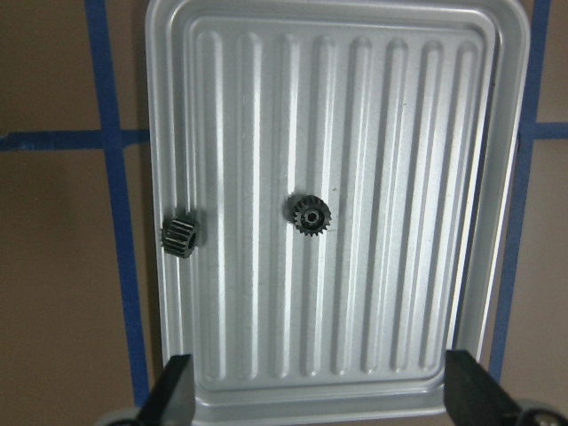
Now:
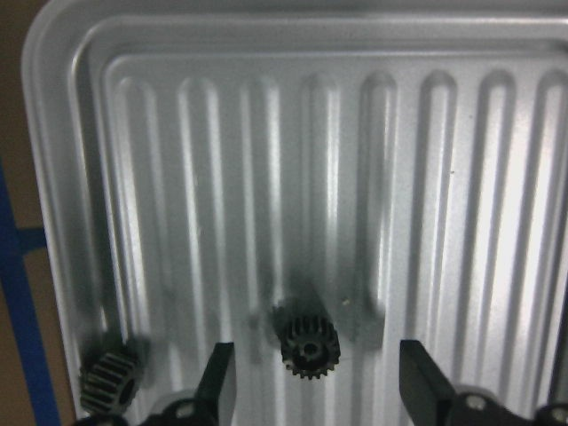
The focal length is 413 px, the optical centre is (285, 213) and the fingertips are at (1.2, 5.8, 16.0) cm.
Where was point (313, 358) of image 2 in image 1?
[314, 223]
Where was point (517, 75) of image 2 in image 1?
[445, 44]
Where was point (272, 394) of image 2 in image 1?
[283, 253]
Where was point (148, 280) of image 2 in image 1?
[207, 169]
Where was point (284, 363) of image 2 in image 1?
[294, 226]
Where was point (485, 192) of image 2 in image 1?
[424, 118]
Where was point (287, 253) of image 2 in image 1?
[298, 154]
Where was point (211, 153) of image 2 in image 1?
[254, 83]
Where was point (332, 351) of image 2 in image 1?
[326, 216]
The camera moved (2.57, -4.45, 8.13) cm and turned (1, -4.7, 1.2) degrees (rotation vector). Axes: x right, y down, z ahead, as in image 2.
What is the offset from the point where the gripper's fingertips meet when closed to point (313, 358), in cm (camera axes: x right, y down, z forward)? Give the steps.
Match in image 1: (314, 223)
Lens distortion: small
Corrected for the turn = (314, 223) rotated by (-1, 4.7, -1.2) degrees = (349, 229)
Disparity in y = 229 - 358 = -129 px
Pixels from centre = 229 - 213 = 16 px
Depth = (focal length * move down - pixels from centre * move ahead) / disparity = (413 * (-4.45) - 16 * 8.13) / (-129) = (-1837.85 - 130.08) / (-129) = -1967.93 / (-129) = 15.3 cm
Right of the camera = (x - centre x) * depth / focal length = (313 - 285) * 15.3 / 413 = 1.0 cm
Down from the camera = (y - centre y) * depth / focal length = (358 - 213) * 15.3 / 413 = 5.4 cm
From the fingertips = (right, down, depth) - fingertips = (1.0, 5.4, 15.3) - (1.2, 5.8, 16.0) = (-0.2, -0.4, -0.7) cm
If I closed now, would that point be between the fingertips? yes
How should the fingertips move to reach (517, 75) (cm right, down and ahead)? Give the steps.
Match in image 1: (445, 44)
Lens distortion: small
Corrected for the turn = (445, 44) rotated by (-1, 4.7, -1.2) degrees = (480, 43)
Disparity in x = 480 - 517 = -37 px
Pixels from centre = 480 - 285 = 195 px
Depth = (focal length * move right - pixels from centre * move ahead) / disparity = (413 * 2.57 - 195 * 8.13) / (-37) = (1061.41 - 1585.35) / (-37) = -523.94 / (-37) = 14.2 cm
Right of the camera = (x - centre x) * depth / focal length = (517 - 285) * 14.2 / 413 = 8.0 cm
Down from the camera = (y - centre y) * depth / focal length = (75 - 213) * 14.2 / 413 = -4.7 cm
From the fingertips = (right, down, depth) - fingertips = (8.0, -4.7, 14.2) - (1.2, 5.8, 16.0) = (6.8, -10.5, -1.8) cm
If I closed now, would that point be between the fingertips? no
